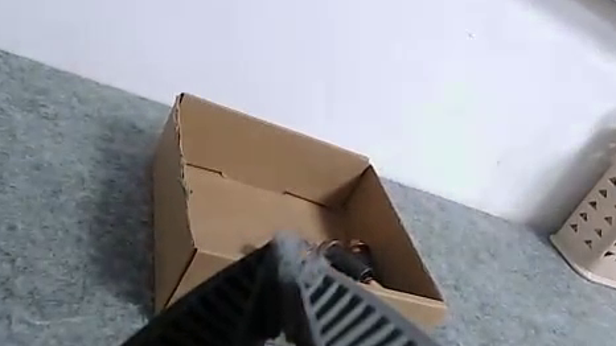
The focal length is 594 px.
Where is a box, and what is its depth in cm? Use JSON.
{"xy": [238, 180], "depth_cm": 42.7}
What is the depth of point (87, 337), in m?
0.260
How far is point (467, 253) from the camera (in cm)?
52.6
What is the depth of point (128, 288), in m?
0.296
